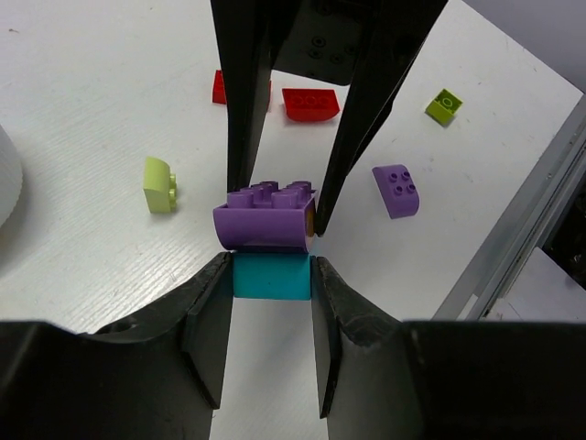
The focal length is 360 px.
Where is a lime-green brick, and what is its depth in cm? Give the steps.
Location: (442, 109)
Opposite edges: (435, 119), (453, 95)
Apparent size = √((453 - 435)² + (119 - 95)²) = 30 px
True size ≈ 4.0 cm
Distance = focal length · true size / apparent size = 360 · 4.0 / 30 = 48.0 cm
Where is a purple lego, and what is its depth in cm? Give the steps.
Location: (399, 194)
Opposite edges: (389, 166), (407, 215)
Apparent size = √((407 - 389)² + (215 - 166)²) = 52 px
True size ≈ 5.9 cm
Distance = focal length · true size / apparent size = 360 · 5.9 / 52 = 40.8 cm
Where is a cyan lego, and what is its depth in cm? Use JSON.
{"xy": [263, 275], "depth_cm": 13.9}
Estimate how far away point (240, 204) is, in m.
0.128
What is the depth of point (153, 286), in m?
0.314
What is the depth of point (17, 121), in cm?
34.6
